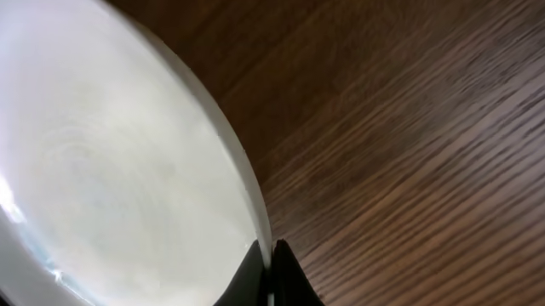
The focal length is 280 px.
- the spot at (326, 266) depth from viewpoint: 0.15 m
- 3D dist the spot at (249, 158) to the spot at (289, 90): 0.04 m
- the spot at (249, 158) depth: 0.14 m
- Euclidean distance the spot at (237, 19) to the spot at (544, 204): 0.16 m
